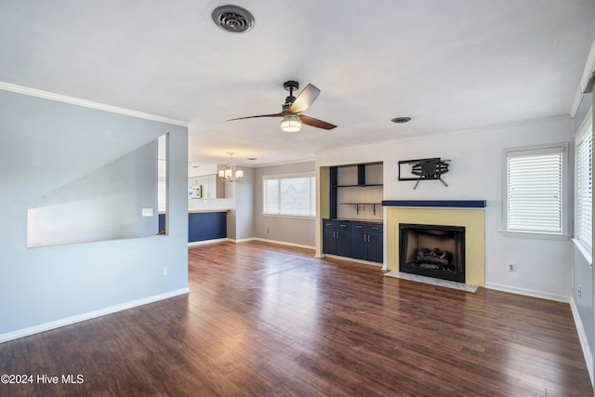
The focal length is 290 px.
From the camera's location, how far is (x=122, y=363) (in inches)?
97.0

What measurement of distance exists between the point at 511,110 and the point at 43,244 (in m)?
6.06

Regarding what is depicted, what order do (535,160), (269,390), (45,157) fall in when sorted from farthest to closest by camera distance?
(535,160) > (45,157) > (269,390)

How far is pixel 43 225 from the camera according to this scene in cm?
358

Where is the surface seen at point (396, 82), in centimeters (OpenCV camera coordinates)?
(94, -110, 272)

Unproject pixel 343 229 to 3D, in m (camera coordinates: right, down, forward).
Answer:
(1.04, 0.69, 6.45)

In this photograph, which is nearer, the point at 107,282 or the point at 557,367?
the point at 557,367

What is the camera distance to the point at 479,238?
180 inches

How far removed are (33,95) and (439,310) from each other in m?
5.18

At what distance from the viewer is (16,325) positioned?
2.88 metres

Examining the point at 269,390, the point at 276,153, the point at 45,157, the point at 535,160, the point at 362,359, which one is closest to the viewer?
the point at 269,390

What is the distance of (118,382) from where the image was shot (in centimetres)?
221

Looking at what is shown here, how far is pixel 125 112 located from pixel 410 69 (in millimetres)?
3304

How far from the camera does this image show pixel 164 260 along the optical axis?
4.00m

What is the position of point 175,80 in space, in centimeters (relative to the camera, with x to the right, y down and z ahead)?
(-114, -110, 267)

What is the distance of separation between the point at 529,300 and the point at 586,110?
2533 millimetres

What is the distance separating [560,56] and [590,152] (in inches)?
49.7

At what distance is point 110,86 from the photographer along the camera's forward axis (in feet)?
9.20

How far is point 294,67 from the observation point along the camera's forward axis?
7.80 ft

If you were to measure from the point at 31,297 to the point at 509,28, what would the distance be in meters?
4.77

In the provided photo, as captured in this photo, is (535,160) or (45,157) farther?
(535,160)

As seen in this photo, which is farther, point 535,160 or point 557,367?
point 535,160

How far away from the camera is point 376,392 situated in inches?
82.7
